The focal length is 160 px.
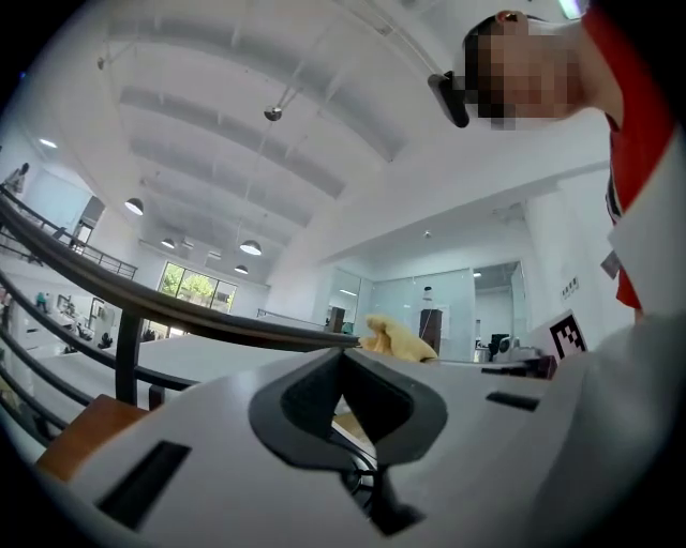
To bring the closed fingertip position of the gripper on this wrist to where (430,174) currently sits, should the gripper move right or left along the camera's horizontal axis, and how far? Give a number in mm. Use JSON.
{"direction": "right", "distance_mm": 1125}

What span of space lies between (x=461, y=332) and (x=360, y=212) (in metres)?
2.901

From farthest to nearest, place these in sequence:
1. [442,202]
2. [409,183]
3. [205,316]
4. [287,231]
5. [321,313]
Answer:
1. [287,231]
2. [321,313]
3. [409,183]
4. [442,202]
5. [205,316]

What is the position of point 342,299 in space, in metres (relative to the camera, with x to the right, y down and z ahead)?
(0.032, 0.726, 4.143)

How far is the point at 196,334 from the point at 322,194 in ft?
12.675

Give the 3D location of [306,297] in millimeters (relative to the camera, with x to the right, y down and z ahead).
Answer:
(-823, 607, 3713)

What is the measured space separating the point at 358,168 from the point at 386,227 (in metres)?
1.681

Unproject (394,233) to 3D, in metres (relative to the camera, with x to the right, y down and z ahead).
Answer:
(0.718, -0.501, 2.074)

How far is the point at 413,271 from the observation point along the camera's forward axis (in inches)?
146.31

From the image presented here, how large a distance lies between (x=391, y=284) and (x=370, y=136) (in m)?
3.384

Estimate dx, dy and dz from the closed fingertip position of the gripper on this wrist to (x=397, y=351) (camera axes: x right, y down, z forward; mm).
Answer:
(43, 20, 25)

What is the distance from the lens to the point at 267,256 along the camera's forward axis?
5927mm

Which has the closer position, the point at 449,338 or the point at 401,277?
the point at 449,338

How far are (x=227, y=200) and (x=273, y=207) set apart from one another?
1.407m

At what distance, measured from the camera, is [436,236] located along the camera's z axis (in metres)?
3.248

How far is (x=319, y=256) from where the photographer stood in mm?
3411

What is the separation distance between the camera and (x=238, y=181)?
3.361m

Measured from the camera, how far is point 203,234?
4849 mm

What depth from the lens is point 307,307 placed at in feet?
11.596

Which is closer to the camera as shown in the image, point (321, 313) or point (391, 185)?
point (391, 185)

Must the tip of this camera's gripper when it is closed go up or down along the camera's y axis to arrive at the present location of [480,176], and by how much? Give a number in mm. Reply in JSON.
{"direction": "up", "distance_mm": 1027}

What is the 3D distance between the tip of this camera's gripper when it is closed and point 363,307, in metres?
4.503

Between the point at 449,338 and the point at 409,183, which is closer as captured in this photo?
the point at 409,183

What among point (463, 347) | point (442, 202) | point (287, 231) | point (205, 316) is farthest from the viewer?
point (287, 231)

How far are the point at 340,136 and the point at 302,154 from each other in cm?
87.5

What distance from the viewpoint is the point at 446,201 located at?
148.1cm

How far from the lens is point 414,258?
147.53 inches
